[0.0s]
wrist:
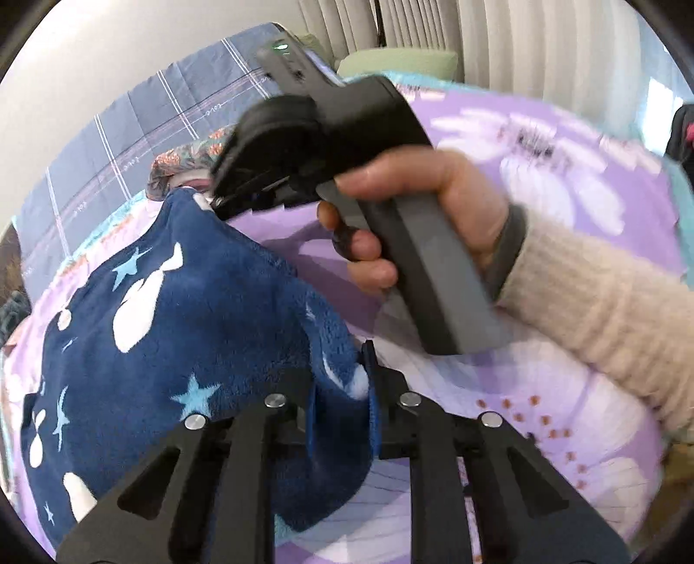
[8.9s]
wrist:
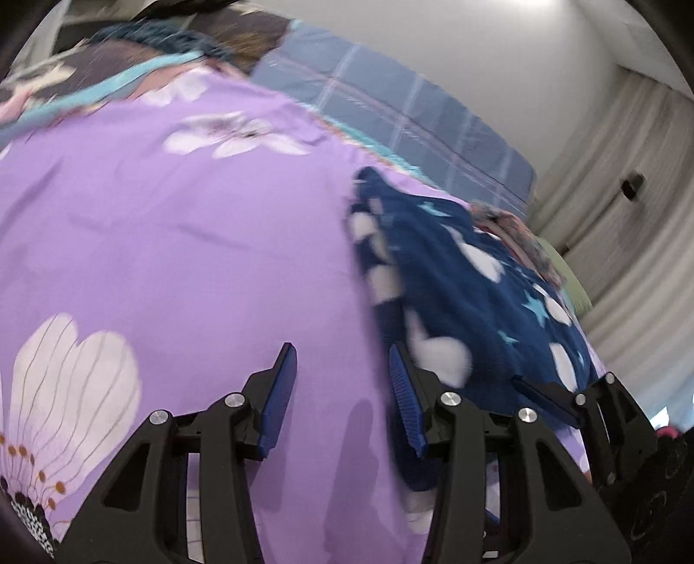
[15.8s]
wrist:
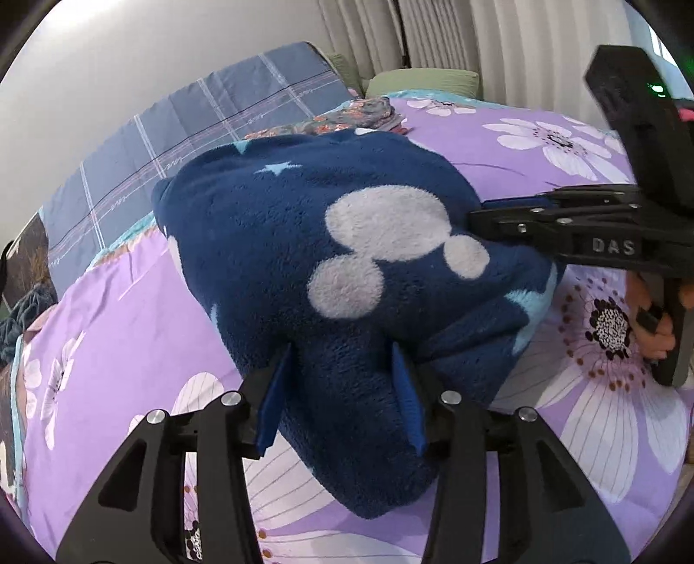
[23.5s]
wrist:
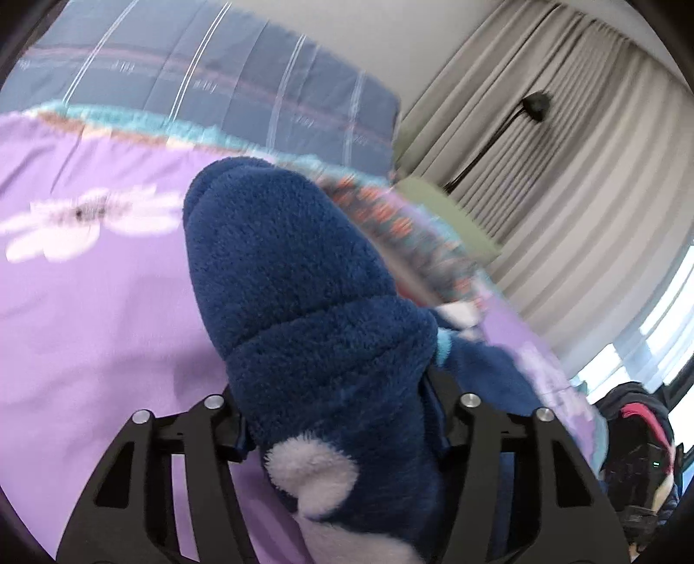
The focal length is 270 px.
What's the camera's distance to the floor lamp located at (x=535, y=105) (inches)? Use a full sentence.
From the lens, the floor lamp located at (x=535, y=105) is about 27.0 inches away.
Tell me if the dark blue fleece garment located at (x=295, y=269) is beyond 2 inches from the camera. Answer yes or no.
yes
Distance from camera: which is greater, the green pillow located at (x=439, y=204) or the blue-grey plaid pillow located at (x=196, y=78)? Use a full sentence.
Of the two, the green pillow located at (x=439, y=204) and the blue-grey plaid pillow located at (x=196, y=78), the farther is the green pillow.
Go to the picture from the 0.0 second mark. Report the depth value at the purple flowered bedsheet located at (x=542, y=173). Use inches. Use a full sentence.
The depth of the purple flowered bedsheet located at (x=542, y=173) is 7.5 inches.
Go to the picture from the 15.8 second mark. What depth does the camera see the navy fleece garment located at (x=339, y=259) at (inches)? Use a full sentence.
Along the camera's viewing axis, the navy fleece garment located at (x=339, y=259) is 4.5 inches out.
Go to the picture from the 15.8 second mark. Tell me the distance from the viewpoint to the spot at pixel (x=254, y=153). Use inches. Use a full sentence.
Relative to the camera, the spot at pixel (x=254, y=153) sits at a depth of 7.0 inches.
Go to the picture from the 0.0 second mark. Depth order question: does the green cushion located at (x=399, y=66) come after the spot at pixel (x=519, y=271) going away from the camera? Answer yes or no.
yes
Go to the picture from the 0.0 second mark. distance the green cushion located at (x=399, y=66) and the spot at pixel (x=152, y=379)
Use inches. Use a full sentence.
The distance separating the green cushion located at (x=399, y=66) and the spot at pixel (x=152, y=379) is roughly 41.0 inches.
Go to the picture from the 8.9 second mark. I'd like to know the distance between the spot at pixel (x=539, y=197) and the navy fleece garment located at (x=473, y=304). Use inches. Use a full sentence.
The estimated distance from the navy fleece garment located at (x=473, y=304) to the spot at pixel (x=539, y=197) is 74.0 inches.
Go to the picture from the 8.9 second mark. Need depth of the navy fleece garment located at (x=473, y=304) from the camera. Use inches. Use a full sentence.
From where the picture was taken, the navy fleece garment located at (x=473, y=304) is about 6.0 inches away.
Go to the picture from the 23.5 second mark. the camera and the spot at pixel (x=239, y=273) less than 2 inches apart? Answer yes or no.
no
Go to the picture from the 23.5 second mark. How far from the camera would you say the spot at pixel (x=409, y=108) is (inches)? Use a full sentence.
In camera coordinates, the spot at pixel (x=409, y=108) has a depth of 51.2 inches.
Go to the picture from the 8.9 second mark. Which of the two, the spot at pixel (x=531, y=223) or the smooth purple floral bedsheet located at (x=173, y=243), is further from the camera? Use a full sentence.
Of the two, the spot at pixel (x=531, y=223) and the smooth purple floral bedsheet located at (x=173, y=243), the farther is the spot at pixel (x=531, y=223).
